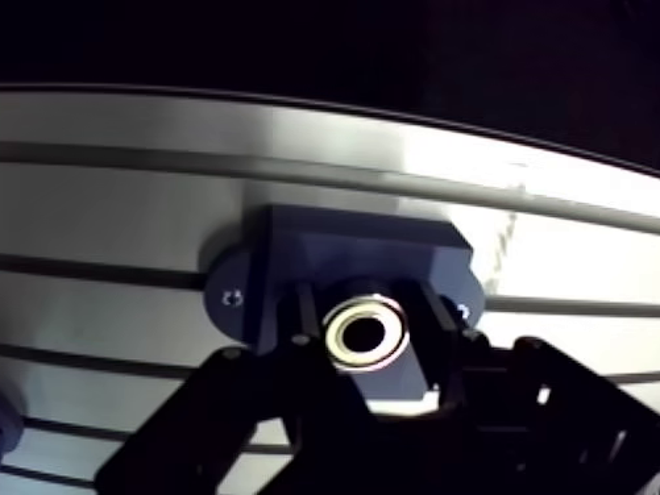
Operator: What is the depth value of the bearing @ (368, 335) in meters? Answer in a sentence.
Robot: It's 0.185 meters away.
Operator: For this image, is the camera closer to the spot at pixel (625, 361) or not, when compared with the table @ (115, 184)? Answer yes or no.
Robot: no
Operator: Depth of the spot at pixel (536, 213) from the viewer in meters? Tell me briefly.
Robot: 0.210 meters, roughly.
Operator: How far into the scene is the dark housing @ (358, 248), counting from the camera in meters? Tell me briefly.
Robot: 0.178 meters from the camera.
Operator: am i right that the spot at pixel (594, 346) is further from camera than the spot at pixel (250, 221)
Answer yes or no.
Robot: yes
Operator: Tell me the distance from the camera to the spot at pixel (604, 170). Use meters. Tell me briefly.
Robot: Depth: 0.204 meters.
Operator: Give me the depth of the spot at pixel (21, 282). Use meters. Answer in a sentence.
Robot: That's 0.190 meters.
